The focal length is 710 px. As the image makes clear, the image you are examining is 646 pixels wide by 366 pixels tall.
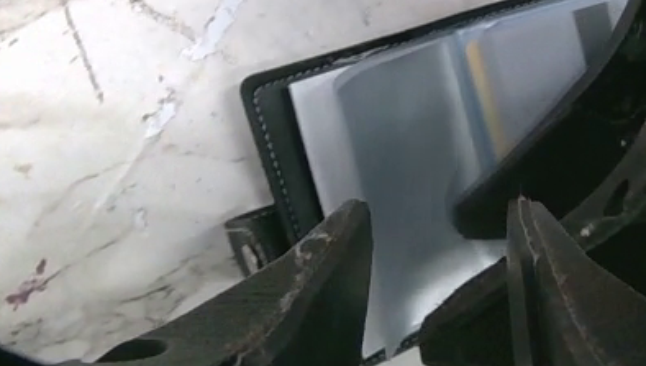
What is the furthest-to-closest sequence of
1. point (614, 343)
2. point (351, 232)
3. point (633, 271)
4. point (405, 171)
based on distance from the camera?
point (405, 171) > point (633, 271) > point (351, 232) > point (614, 343)

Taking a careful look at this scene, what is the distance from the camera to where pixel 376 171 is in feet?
0.780

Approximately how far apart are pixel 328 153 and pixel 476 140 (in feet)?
0.174

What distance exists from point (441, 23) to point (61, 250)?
135 millimetres

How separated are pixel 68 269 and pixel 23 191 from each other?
2.5cm

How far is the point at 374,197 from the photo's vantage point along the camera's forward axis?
23.8 cm

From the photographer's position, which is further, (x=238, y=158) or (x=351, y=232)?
(x=238, y=158)

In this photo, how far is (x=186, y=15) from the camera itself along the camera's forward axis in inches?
8.80

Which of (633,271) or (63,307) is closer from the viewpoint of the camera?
(633,271)

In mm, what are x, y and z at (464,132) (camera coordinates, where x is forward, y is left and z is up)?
(244, -50, 18)

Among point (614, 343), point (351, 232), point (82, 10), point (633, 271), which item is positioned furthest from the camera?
point (82, 10)

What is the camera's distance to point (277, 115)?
0.741ft

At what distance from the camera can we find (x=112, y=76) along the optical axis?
0.725ft

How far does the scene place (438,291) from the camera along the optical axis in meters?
0.248

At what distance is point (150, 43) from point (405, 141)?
8.4 cm

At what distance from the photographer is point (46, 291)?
223 mm

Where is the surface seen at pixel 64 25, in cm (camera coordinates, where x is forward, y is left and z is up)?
(21.7, 7.1, 4.5)

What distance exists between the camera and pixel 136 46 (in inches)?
8.72

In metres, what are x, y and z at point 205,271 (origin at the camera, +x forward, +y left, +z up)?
(0.232, 0.034, -0.027)

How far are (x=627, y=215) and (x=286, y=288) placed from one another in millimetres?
80

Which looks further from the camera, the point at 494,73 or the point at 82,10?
the point at 494,73

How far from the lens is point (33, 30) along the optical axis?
0.215 meters

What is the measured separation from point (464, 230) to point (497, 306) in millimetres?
68
